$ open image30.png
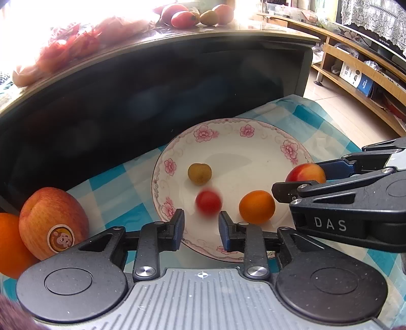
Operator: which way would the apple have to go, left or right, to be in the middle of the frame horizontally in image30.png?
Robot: left
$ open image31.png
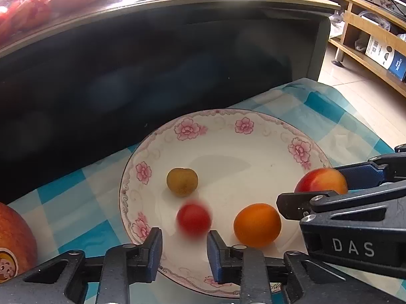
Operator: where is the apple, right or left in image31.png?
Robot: right
